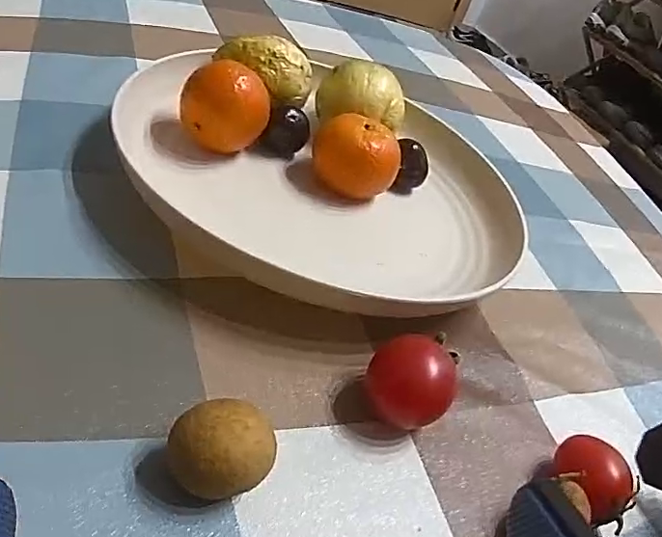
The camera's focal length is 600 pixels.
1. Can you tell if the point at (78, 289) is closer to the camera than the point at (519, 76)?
Yes.
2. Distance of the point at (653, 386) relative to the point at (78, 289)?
274 millimeters.
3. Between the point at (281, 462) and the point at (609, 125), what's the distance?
1751 millimeters.
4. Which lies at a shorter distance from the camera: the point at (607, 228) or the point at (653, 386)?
The point at (653, 386).
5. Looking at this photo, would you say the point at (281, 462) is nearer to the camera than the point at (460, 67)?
Yes.
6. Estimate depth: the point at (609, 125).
1615 millimeters.
